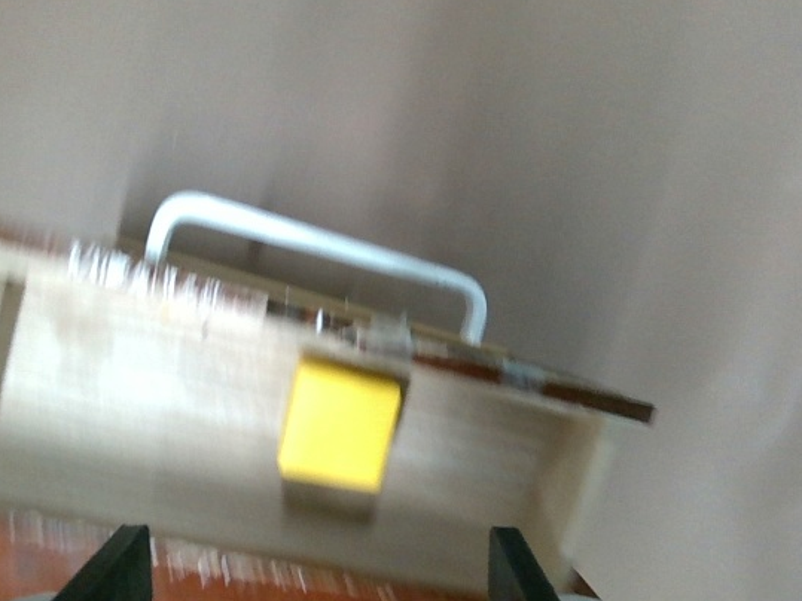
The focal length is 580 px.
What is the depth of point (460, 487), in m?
0.328
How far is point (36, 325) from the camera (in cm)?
29.5
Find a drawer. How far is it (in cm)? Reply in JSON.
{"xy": [130, 391], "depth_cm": 30.4}
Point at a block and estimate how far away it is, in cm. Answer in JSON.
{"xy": [341, 429], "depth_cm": 27.3}
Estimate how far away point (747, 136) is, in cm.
44.5
